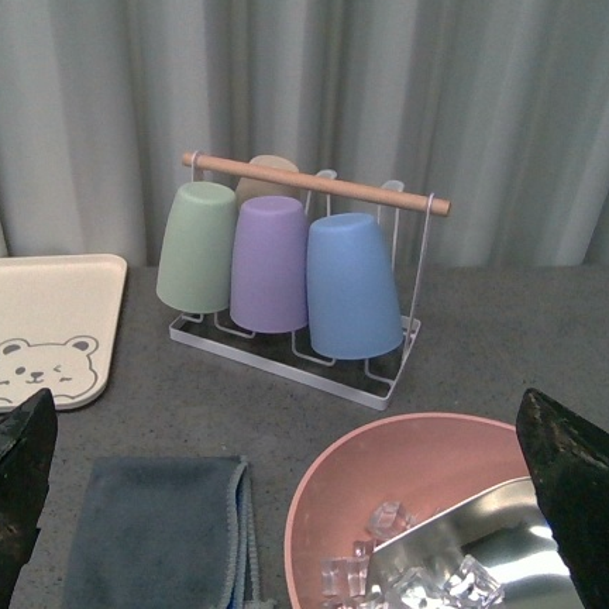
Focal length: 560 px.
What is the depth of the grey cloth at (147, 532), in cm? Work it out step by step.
Actual size ≈ 12.4 cm
Edge pixels: (76, 532), (254, 532)
Apparent size = 254 − 76 = 178 px
Depth = focal length × actual size ÷ apparent size = 560 × 12.4 ÷ 178 = 39.0 cm
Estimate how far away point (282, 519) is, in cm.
40.5
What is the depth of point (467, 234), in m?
0.724
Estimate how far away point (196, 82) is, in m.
0.626
